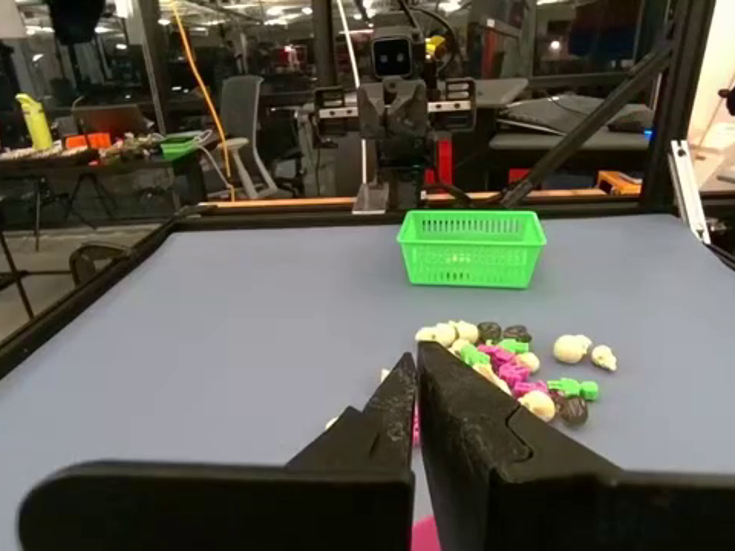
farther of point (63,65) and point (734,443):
point (63,65)
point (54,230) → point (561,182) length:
329.3 cm
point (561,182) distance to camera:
95.0 cm
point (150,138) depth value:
199.0 cm
